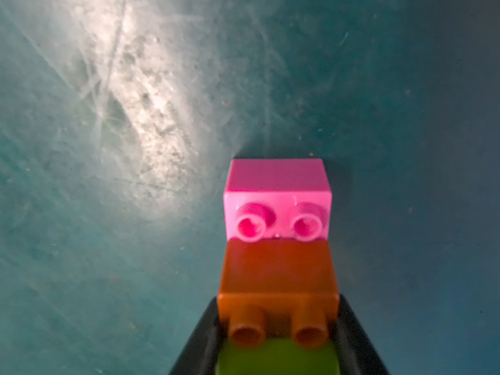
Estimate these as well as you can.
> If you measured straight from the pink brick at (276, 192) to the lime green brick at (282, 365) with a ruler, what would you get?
The distance from the pink brick at (276, 192) to the lime green brick at (282, 365) is 40 mm.
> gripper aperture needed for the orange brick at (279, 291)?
The width across the orange brick at (279, 291) works out to 30 mm.
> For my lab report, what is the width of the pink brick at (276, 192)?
The pink brick at (276, 192) measures 30 mm across.
